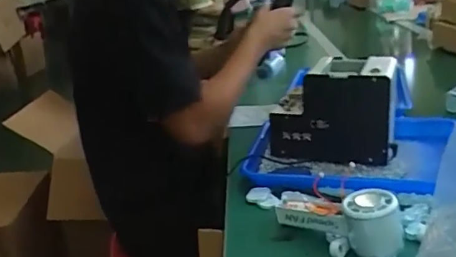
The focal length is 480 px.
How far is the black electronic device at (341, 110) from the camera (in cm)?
79.5
